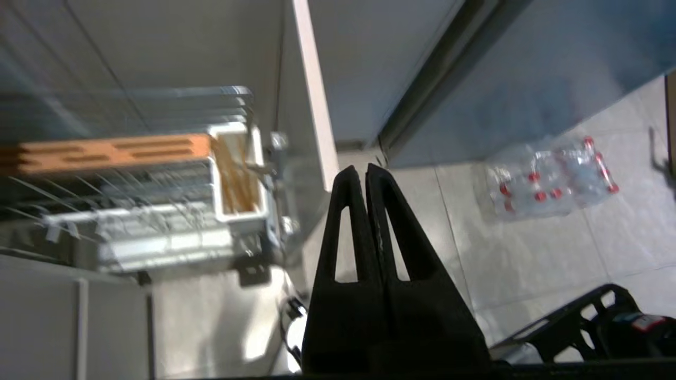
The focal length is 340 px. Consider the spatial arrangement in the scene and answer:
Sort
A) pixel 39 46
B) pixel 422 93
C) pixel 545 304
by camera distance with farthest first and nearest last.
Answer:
1. pixel 545 304
2. pixel 422 93
3. pixel 39 46

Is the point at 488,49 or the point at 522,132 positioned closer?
the point at 488,49

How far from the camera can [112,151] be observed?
0.541 metres

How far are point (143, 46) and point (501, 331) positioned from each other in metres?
1.297

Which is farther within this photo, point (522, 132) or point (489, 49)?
point (522, 132)

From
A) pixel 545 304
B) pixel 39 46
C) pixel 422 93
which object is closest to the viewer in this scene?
pixel 39 46

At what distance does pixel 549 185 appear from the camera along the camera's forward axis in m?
1.084

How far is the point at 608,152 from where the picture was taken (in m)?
1.389

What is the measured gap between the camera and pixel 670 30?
67.3cm

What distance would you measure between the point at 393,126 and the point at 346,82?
1.123 feet

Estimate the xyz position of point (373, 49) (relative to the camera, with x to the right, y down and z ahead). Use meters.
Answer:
(0.078, -0.294, 0.695)

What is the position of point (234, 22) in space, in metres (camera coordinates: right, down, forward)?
(-0.169, -0.291, 0.578)

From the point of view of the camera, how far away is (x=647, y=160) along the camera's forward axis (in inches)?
55.81

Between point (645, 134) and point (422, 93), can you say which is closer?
point (422, 93)

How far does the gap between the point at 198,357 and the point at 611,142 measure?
1744mm

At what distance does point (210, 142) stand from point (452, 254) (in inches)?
36.78

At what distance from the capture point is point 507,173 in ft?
3.949

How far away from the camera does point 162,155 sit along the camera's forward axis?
0.554 metres

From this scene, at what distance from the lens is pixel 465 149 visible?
1.139 meters

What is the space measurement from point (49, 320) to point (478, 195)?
48.40 inches

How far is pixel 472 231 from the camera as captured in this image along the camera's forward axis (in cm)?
122.7

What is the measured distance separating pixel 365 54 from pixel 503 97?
14.77 inches

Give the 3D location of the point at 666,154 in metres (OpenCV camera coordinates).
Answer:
(1.419, -0.169, 1.442)
